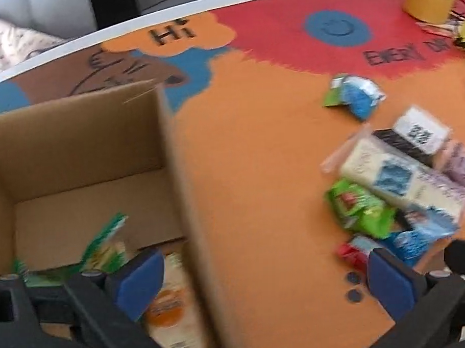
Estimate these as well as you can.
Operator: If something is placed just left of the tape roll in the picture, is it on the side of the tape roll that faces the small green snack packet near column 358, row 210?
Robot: yes
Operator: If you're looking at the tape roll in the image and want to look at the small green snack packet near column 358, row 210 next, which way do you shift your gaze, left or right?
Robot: left
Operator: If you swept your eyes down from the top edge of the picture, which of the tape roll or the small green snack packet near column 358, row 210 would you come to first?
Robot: the tape roll
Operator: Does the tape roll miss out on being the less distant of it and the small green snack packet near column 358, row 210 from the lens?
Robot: yes
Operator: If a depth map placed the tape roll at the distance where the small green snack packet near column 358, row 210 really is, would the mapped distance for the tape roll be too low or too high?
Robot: too low
